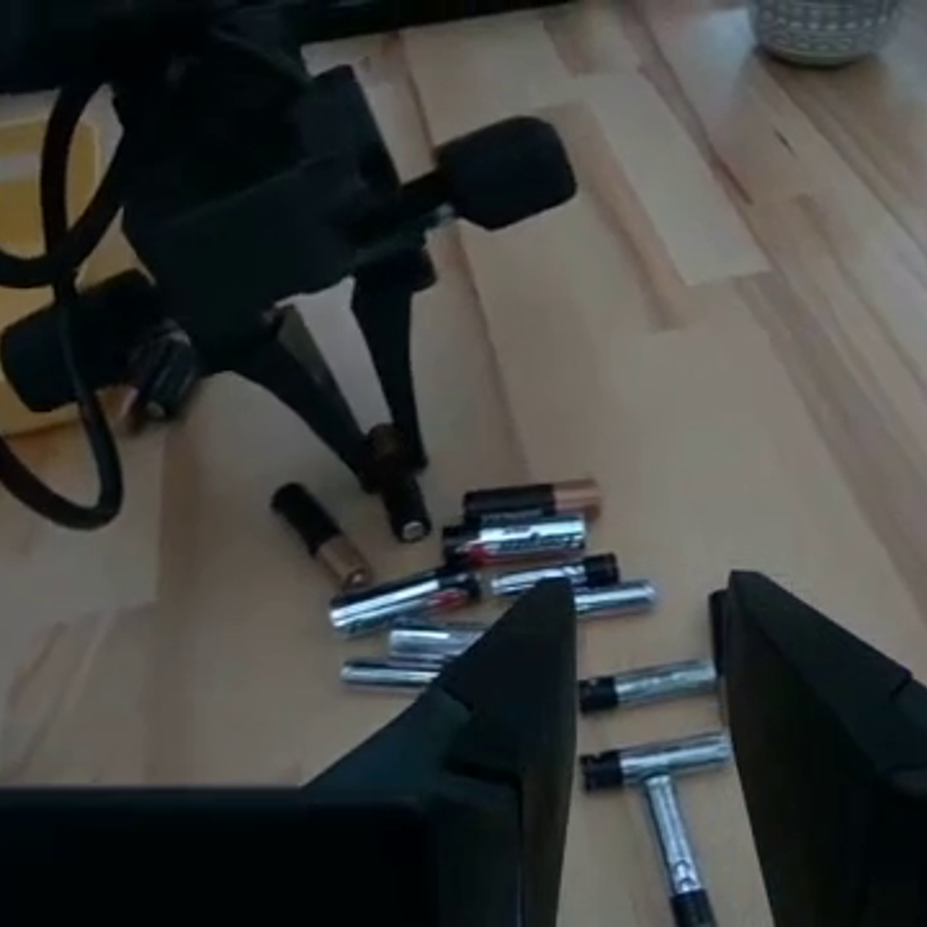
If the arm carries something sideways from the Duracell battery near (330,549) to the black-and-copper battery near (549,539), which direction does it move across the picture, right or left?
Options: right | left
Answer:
right
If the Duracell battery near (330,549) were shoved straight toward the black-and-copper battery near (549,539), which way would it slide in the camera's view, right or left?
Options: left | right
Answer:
right
